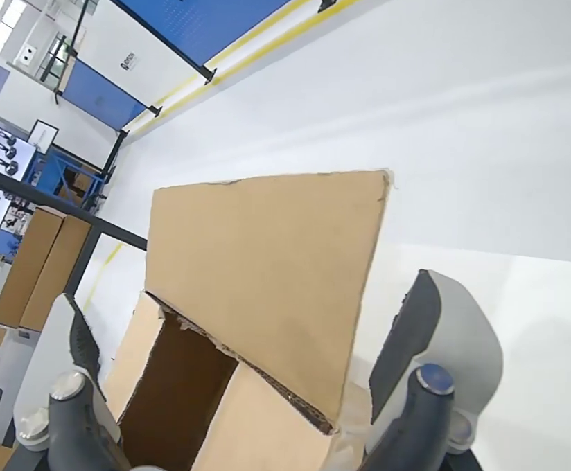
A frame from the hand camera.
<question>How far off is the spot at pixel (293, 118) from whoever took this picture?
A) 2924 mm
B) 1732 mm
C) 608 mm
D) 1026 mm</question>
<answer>B</answer>
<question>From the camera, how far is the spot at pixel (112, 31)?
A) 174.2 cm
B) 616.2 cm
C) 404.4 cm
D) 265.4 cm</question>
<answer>D</answer>
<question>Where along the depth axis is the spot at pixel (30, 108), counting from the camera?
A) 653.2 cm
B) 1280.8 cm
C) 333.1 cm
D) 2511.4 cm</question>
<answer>C</answer>
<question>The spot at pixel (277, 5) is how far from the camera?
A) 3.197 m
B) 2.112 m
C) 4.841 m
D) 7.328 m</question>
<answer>B</answer>
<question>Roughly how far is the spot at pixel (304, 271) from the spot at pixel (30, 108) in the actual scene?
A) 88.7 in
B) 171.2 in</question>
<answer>B</answer>
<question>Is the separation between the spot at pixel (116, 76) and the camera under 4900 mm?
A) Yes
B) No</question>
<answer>A</answer>
